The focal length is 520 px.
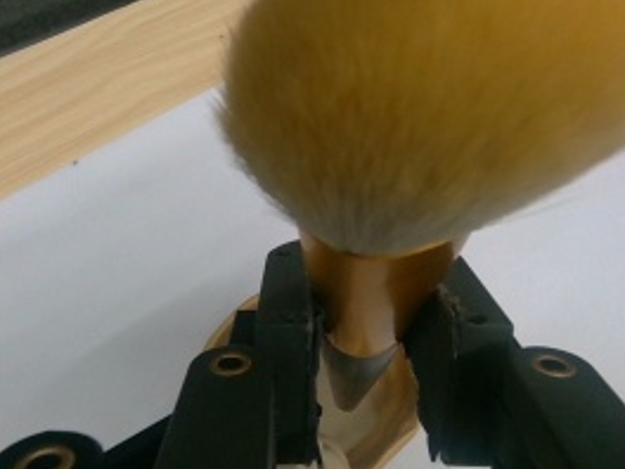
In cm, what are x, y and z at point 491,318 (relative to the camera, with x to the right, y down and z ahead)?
(2.8, 1.3, 7.9)

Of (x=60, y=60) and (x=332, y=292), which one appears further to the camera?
(x=60, y=60)

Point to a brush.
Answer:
(477, 98)

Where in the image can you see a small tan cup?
[382,422]

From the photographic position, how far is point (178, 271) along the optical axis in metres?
0.243

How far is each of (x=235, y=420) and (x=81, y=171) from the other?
23.0 cm

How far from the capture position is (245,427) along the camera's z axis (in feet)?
0.197

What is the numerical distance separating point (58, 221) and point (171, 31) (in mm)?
159

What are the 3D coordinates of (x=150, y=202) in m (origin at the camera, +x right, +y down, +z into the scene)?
(-0.081, -0.016, 0.257)

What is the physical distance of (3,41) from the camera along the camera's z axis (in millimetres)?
1079

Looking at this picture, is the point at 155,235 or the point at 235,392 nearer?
the point at 235,392

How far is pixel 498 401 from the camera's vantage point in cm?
7.7

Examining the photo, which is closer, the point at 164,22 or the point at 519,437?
the point at 519,437

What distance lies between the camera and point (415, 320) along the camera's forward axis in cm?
9.4

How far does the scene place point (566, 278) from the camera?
0.277m

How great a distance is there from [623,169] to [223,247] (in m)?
0.250

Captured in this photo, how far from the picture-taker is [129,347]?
0.733ft

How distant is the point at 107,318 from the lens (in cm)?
22.8

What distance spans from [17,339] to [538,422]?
22.0 cm
